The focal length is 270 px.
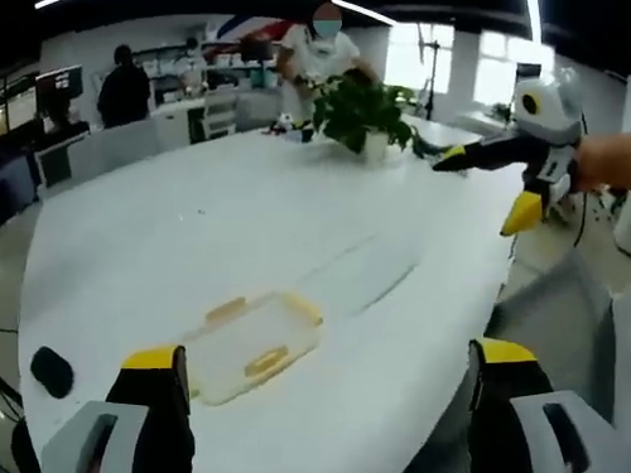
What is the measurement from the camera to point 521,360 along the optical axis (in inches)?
2.78

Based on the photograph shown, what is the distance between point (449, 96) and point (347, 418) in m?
5.993

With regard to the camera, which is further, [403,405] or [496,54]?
[496,54]

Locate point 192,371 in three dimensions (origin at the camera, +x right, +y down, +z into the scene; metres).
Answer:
(-0.150, 0.164, 0.269)

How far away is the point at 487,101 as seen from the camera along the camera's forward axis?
405.7cm

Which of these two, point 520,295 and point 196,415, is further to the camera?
point 520,295

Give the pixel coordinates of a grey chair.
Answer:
(562, 298)

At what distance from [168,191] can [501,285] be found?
0.821 metres

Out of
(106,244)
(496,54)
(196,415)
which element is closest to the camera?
(196,415)

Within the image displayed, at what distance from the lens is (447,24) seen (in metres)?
3.834

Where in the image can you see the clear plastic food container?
(249, 344)

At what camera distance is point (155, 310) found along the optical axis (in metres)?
0.338

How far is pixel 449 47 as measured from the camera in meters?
4.065

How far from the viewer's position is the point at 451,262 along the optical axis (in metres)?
0.448

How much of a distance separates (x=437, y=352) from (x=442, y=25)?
6.424 metres

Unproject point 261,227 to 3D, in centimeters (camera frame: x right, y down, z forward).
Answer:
(-10.7, -1.7, 52.8)

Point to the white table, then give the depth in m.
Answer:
(234, 211), 0.578 m

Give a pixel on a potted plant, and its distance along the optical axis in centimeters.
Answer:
(361, 115), 73.8 centimeters

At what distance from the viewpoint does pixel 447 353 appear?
0.970 feet

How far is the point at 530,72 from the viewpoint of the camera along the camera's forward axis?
182.2 centimetres

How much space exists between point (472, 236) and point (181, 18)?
5458mm
